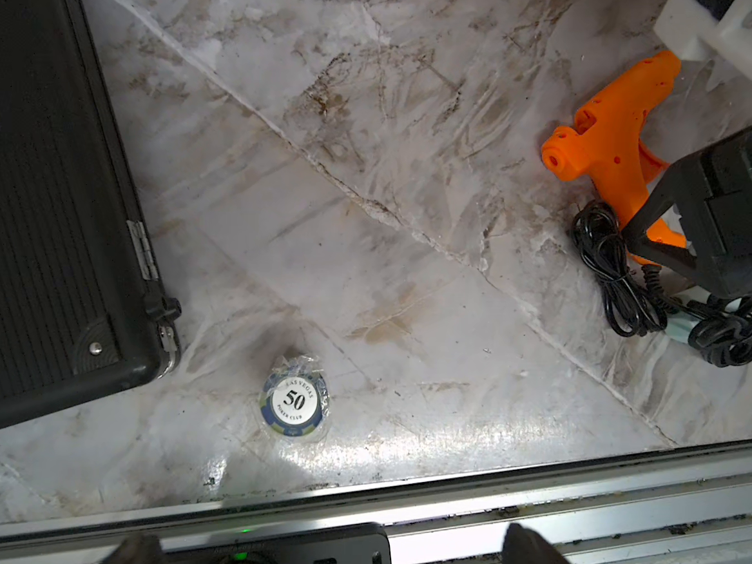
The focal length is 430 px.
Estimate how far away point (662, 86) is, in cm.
28.3
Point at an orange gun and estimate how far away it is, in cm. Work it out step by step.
Pixel: (597, 151)
Opposite edges: (590, 177), (679, 70)
Size in pixels = sqrt((679 - 590)^2 + (177 - 70)^2) = 139 px
Actual size: about 8.9 cm
Distance from the camera = focal length * actual size / size in pixels = 430 * 8.9 / 139 = 27.5 cm
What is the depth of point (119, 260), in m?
0.23
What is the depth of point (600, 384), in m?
0.31
